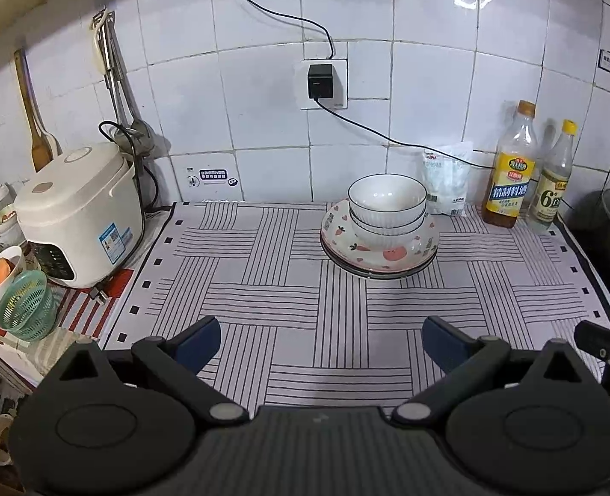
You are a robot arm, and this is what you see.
| estimated depth of the salt bag (inches) | 22 |
| tabletop visible | Yes. |
| depth reading for the spot at pixel column 461, row 285 (inches) | 19 |
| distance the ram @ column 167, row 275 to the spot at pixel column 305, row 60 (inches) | Not in this picture. |
| depth reading for the spot at pixel column 206, row 204 (inches) | 26 |
| pixel of the plates | column 378, row 254 |
